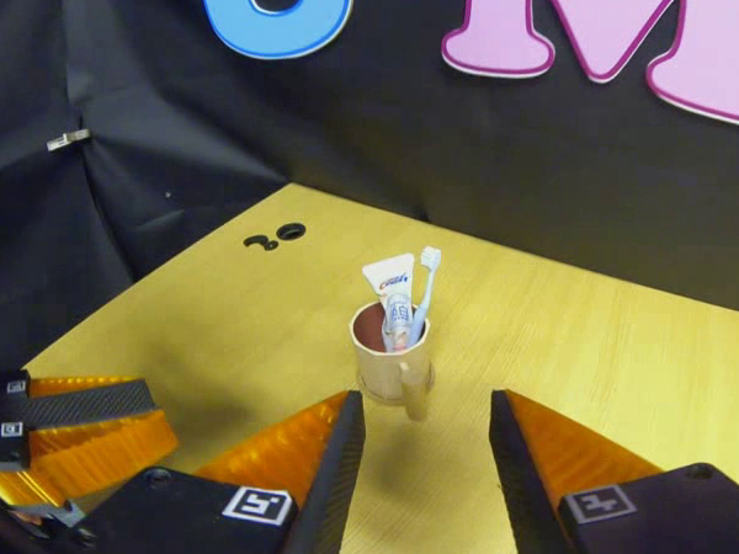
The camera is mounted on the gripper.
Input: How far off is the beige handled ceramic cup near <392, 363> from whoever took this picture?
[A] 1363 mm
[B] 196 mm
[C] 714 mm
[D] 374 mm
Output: D
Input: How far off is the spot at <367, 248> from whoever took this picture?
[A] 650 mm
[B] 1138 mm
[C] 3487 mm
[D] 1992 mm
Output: A
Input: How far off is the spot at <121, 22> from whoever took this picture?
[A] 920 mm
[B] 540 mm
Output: B
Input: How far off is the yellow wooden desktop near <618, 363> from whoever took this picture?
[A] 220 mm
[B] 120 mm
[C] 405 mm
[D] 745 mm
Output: C
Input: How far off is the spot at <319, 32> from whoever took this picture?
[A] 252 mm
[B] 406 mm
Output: B
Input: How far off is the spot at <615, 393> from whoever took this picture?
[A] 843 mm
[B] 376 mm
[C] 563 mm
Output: B
